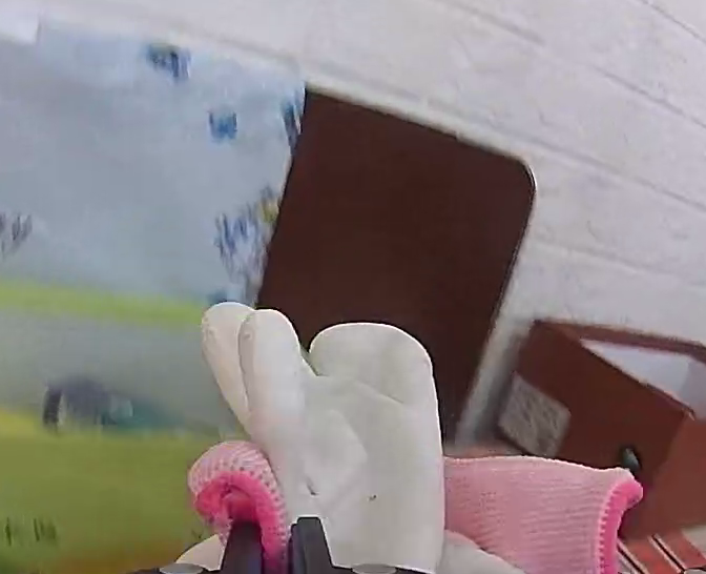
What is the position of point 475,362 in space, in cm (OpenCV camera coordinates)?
(9.8, 5.9, 62.1)

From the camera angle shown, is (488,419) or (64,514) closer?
(64,514)

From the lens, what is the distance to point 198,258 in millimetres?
482

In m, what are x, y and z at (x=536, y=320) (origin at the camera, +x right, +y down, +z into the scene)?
(0.155, 0.026, 0.648)

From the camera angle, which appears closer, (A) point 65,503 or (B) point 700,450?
(A) point 65,503

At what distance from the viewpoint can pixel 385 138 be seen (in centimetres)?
51.7

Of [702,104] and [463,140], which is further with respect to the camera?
[702,104]

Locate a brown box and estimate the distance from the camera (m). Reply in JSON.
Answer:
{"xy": [664, 433], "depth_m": 0.525}

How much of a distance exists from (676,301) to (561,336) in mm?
225

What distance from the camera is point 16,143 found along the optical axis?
405 mm

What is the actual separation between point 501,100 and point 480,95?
20 mm

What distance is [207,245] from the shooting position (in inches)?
18.97

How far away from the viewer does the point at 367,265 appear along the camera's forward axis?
0.54m

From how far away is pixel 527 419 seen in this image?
641 millimetres

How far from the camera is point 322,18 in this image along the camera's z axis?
19.29 inches

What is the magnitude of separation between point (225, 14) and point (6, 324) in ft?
0.76

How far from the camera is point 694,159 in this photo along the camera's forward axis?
707mm

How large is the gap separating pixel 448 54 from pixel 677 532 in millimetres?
415
